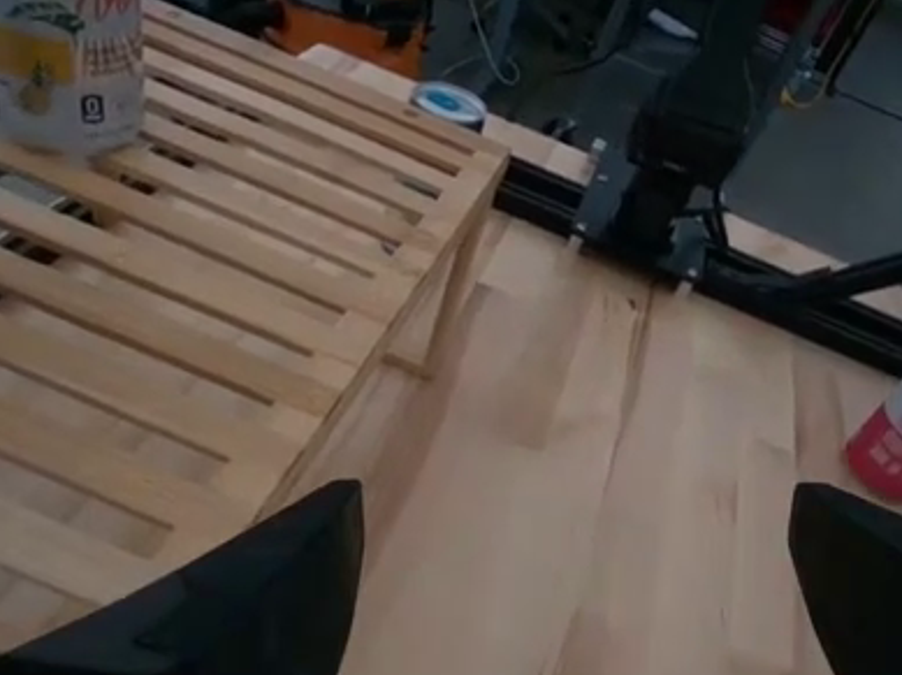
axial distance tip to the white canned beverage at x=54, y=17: 18 centimeters.
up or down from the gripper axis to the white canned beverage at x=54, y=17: Up.
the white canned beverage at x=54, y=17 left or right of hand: Left.
